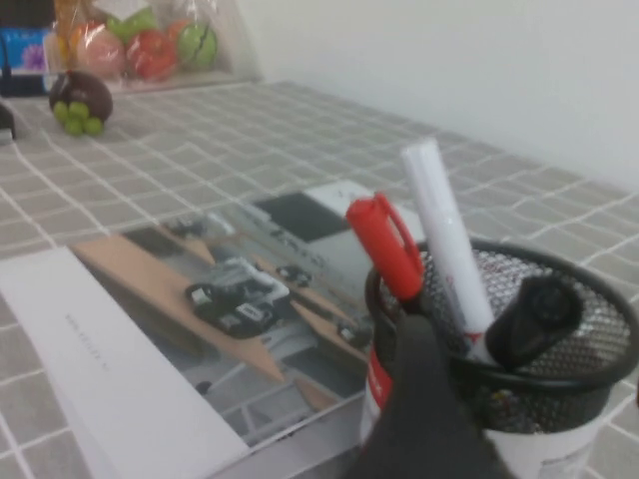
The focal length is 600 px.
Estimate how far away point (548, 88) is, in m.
0.661
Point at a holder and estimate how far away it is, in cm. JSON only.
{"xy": [544, 404], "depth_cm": 18.2}
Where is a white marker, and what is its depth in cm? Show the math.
Pixel: (439, 235)
Edge pixels: (428, 249), (468, 235)
Span in pixels = √((468 - 428)² + (249 - 235)²) = 42 px
True span ≈ 1.5 cm
Depth = focal length × true span / span in pixels = 600 × 1.5 / 42 = 21.4 cm
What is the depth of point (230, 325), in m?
0.316
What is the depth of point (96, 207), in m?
0.481
